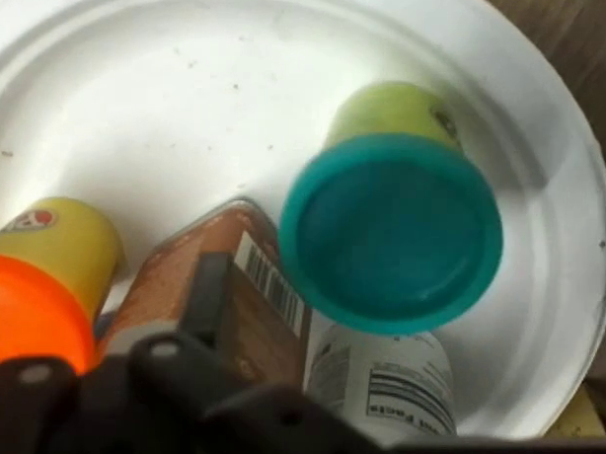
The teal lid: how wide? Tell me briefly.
Somewhere near 0.05 m.
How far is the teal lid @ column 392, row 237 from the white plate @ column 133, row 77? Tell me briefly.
That's roughly 0.10 m.
